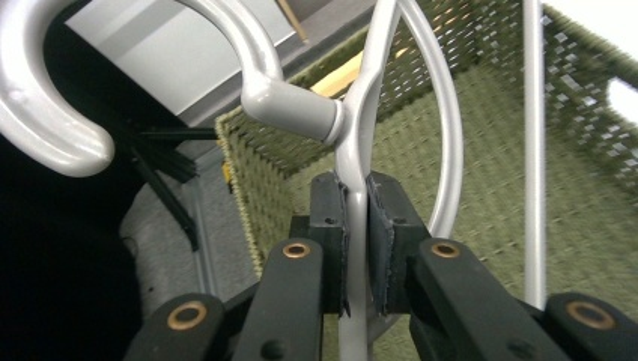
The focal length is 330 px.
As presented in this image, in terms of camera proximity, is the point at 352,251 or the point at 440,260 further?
the point at 352,251

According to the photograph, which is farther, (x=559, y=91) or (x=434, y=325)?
(x=559, y=91)

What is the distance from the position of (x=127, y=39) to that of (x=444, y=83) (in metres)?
1.36

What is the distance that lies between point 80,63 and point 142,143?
0.988 feet

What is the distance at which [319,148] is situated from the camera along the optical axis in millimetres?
365

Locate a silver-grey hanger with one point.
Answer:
(294, 103)

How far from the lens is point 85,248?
959 mm

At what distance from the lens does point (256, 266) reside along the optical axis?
0.22 m

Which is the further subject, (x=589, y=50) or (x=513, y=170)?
(x=513, y=170)

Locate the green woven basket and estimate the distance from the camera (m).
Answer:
(286, 181), 0.379 m

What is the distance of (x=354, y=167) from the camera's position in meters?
0.10

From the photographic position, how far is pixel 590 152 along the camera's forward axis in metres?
0.25

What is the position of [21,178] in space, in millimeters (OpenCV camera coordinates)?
(-806, -4, 880)

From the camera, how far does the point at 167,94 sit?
136.6cm

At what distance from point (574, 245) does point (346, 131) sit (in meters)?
0.24

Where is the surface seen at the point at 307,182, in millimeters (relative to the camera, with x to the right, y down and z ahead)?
(-11, 3, 369)

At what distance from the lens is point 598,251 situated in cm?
23.5

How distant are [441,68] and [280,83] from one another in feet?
0.24

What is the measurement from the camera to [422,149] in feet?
1.08
